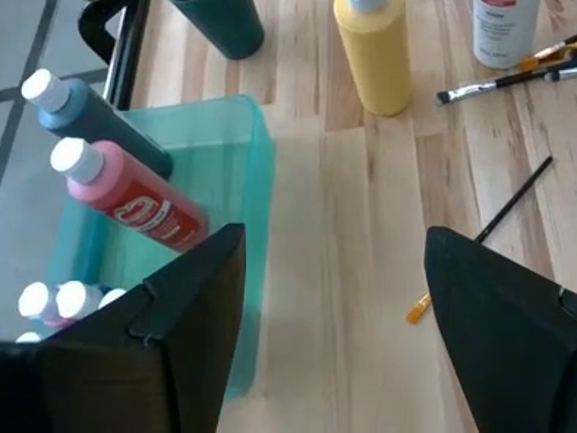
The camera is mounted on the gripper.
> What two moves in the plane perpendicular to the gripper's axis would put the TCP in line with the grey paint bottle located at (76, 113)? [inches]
Move 7.3 inches to the left and 1.1 inches down.
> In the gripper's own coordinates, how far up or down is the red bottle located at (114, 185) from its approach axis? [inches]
The gripper's vertical error to the red bottle located at (114, 185), expressed in its own frame, is 2.6 inches down.
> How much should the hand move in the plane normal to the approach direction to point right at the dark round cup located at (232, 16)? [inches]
Aligning the claw with the dark round cup located at (232, 16) in the gripper frame takes 3.0 inches to the left and 1.6 inches up.
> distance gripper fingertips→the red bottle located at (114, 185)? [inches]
I estimate 10.4 inches.
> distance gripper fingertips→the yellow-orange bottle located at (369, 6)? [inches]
I estimate 10.3 inches.
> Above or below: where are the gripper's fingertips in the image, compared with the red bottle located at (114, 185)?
In the image, the gripper's fingertips are below the red bottle located at (114, 185).
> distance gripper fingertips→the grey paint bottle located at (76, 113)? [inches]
I estimate 13.1 inches.
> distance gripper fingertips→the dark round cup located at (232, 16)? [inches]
I estimate 16.1 inches.
